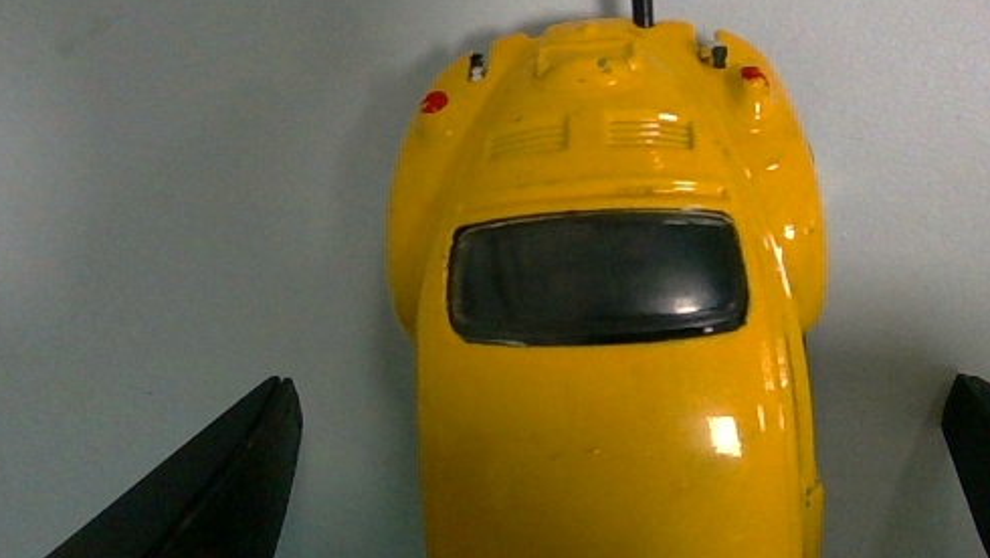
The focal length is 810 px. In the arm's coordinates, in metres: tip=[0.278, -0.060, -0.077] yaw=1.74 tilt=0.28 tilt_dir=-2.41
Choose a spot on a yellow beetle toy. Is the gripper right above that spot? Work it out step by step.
Yellow beetle toy: pixel (611, 407)
Going straight down, the gripper lands at: (609, 383)
Offset right in the image ≈ 0.001 m
Offset up in the image ≈ 0.013 m, after correcting for the viewing angle (in raw pixels, the point is below the landing spot)
Image right, in the arm's axes = (cos(yaw), sin(yaw)) = (cos(1.74), sin(1.74)) = (-0.168, 0.986)
Image up, in the arm's axes = (-sin(yaw), cos(yaw)) = (-0.986, -0.168)
Move = offset right * image right + offset up * image up = 0.001 * (-0.168, 0.986) + 0.013 * (-0.986, -0.168) = (-0.013, -0.001) m
Goal = tip + move = (0.278, -0.060) + (-0.013, -0.001) = (0.265, -0.061) m
Length of the move = sqrt((-0.013)^2 + (-0.001)^2) = 0.013 m
Lined up (within 0.02 m)? 0.013 < 0.02, so yes
